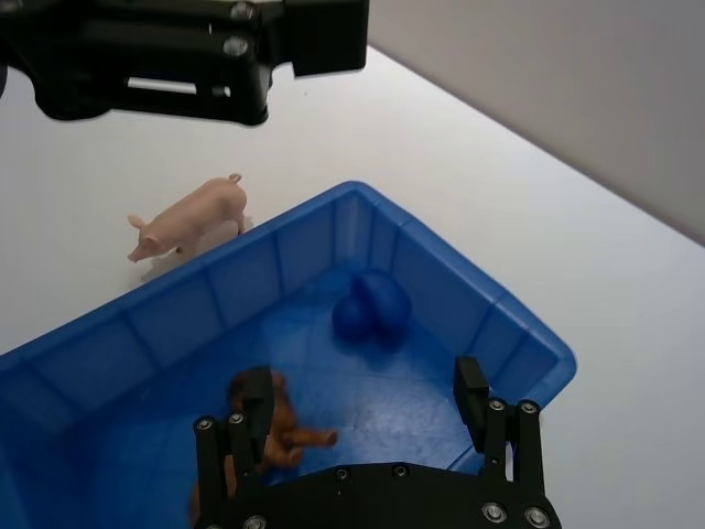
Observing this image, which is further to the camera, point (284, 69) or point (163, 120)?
point (284, 69)

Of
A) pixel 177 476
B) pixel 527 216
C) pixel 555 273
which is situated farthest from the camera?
pixel 527 216

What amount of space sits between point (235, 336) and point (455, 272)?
148mm

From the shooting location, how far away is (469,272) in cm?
24.5

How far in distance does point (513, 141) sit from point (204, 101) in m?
0.41

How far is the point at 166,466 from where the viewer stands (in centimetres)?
23.8

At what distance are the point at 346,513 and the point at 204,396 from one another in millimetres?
181

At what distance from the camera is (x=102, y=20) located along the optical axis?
87 millimetres

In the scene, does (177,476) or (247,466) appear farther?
(177,476)

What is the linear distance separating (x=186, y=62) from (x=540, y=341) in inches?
7.97

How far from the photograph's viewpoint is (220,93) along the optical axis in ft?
0.30

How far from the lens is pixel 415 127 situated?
0.45 m

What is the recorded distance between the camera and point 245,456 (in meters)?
0.13

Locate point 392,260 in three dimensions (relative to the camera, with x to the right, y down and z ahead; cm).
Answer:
(2.8, -0.3, 29.1)

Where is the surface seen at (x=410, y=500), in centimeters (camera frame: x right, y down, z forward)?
(1.5, 6.0, 11.0)

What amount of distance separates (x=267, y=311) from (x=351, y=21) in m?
0.23

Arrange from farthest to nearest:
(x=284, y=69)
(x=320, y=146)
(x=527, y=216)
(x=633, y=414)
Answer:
(x=284, y=69) > (x=320, y=146) > (x=527, y=216) > (x=633, y=414)

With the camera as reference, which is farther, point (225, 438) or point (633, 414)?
point (633, 414)

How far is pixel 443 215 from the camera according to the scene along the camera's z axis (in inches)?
14.92

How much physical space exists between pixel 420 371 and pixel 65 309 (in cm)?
25.5

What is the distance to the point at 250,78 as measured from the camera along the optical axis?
8.7cm

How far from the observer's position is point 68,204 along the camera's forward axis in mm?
375

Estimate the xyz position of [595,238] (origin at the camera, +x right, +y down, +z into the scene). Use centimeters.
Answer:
(20.8, -2.2, 36.5)
